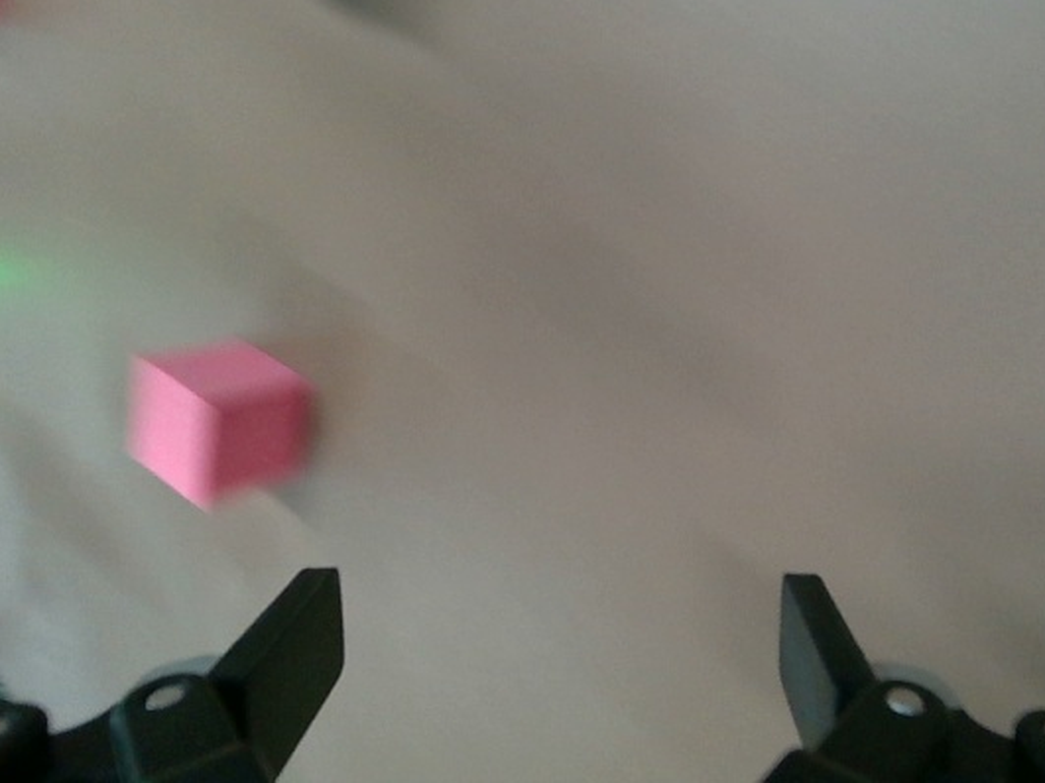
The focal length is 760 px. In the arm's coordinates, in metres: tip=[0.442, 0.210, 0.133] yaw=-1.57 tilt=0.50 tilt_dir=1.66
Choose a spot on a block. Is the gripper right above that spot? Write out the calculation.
Block: pixel (223, 410)
Where the gripper would land: (766, 418)
Offset right in the picture ≈ -0.264 m
Offset up in the picture ≈ -0.020 m
Picture right, in the arm's axes = (cos(yaw), sin(yaw)) = (cos(-1.57), sin(-1.57)) = (0.001, -1.000)
Picture up, in the arm's axes = (-sin(yaw), cos(yaw)) = (1.000, 0.001)
Move = offset right · picture right + offset up · picture up = -0.264 · (0.001, -1.000) + (-0.020) · (1.000, 0.001) = (-0.020, 0.264) m
Goal = tip + move = (0.442, 0.210) + (-0.020, 0.264) = (0.422, 0.474) m
Distance to move = √((-0.020)² + 0.264²) = 0.265 m
Lined up (within 0.02 m)? 0.265 ≥ 0.02, so no
